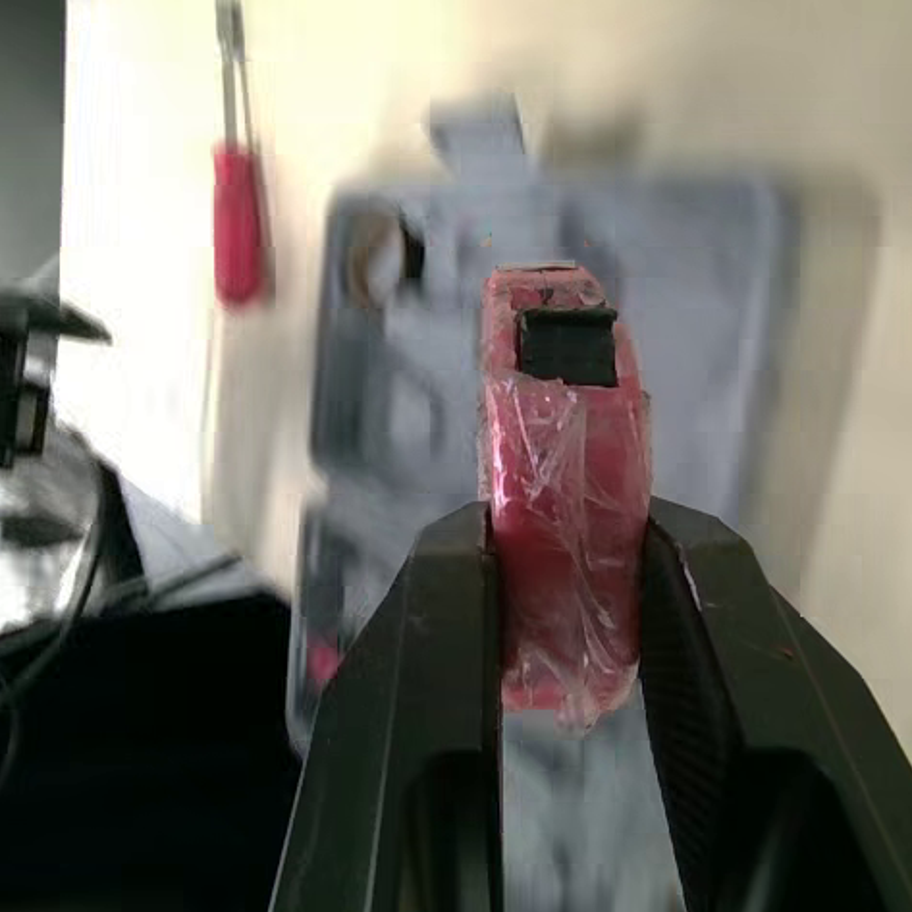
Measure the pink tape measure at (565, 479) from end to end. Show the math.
True size ≈ 6.2 cm
Edge pixels: (565, 265), (565, 722)
Apparent size = 722 - 265 = 457 px
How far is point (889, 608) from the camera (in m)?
0.172
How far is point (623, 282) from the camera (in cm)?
21.5
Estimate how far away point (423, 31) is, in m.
0.286
